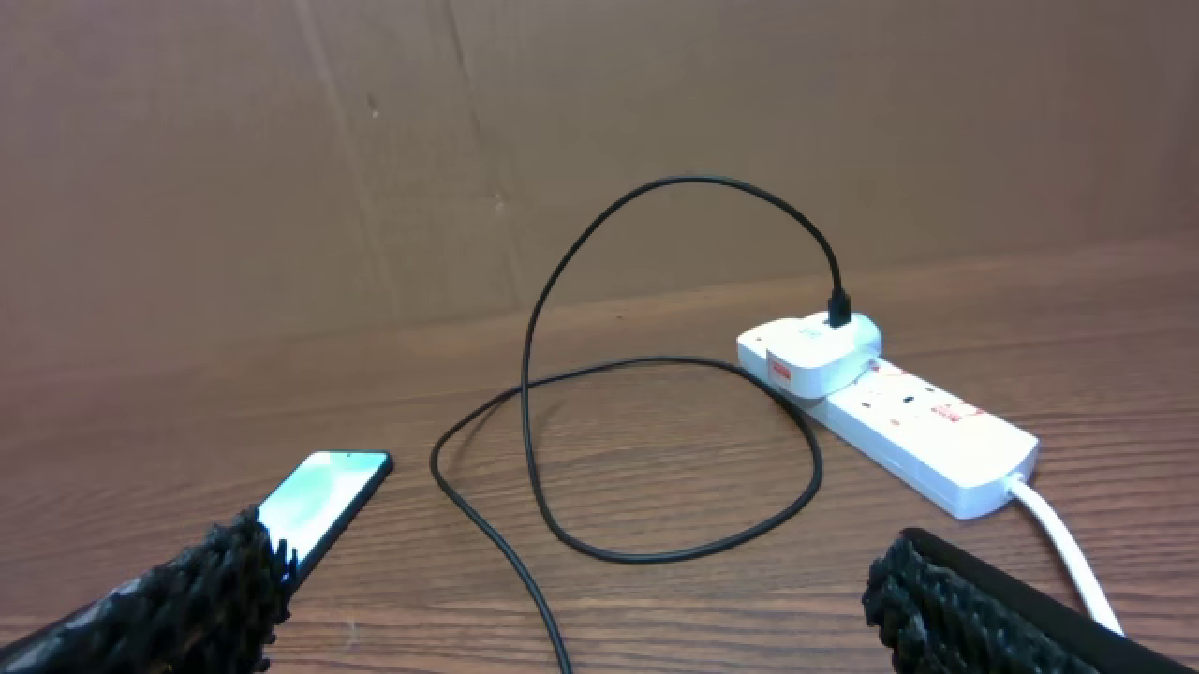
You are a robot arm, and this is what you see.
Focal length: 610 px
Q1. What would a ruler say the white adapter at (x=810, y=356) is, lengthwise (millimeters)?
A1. About 92 mm.

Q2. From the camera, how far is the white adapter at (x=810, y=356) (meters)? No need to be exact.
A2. About 0.38 m.

